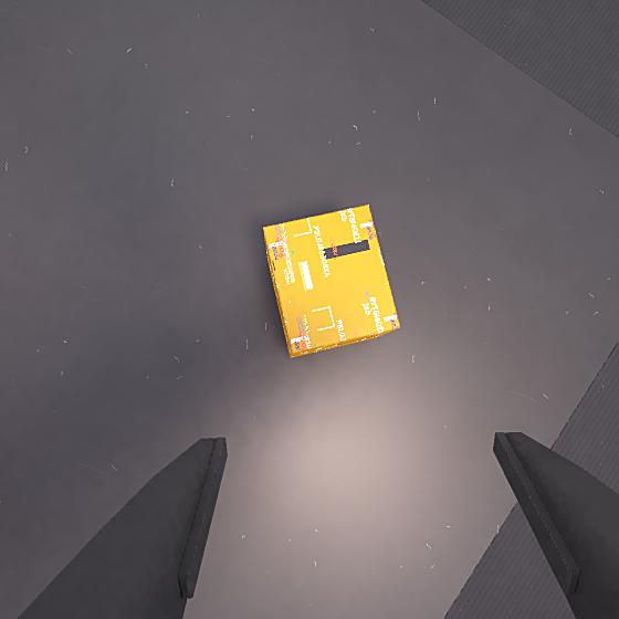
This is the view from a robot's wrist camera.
Q1. Tool frame: the spot at (x=476, y=541)'s up/down offset from the tool axis?
(a) up: 0.232 m (b) down: 0.232 m
A1. b

Q2. Tool frame: the spot at (x=417, y=565)'s up/down offset from the tool axis?
(a) down: 0.245 m (b) up: 0.245 m
A2. a

Q3. My fingers vs the box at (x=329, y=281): how far apart, left to right in metres?
A3. left: 0.001 m

Q4. How far is the spot at (x=159, y=367) from the end of the gripper fingers?
(a) 0.293 m (b) 0.490 m
A4. a

